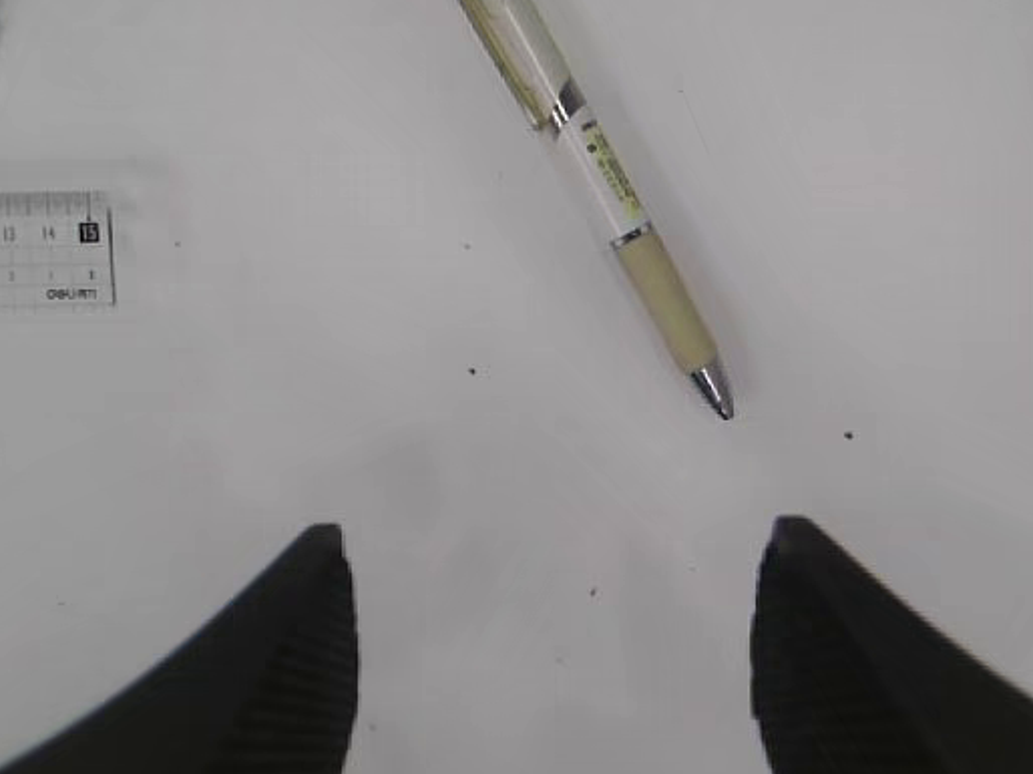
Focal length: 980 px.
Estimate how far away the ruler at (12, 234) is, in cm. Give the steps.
Physical span ≈ 2.9 cm
Edge pixels: (11, 194), (14, 309)
Span in the image = √((14 - 11)² + (309 - 194)²) = 115 px
Depth = focal length · physical span / span in the image = 980 · 2.9 / 115 = 24.7 cm
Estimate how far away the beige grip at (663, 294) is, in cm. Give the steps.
Physical span ≈ 3.7 cm
Edge pixels: (634, 239), (703, 367)
Span in the image = √((703 - 634)² + (367 - 239)²) = 145 px
Depth = focal length · physical span / span in the image = 980 · 3.7 / 145 = 25.0 cm
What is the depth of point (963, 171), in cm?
25.5
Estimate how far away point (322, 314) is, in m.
0.260
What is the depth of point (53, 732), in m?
0.273
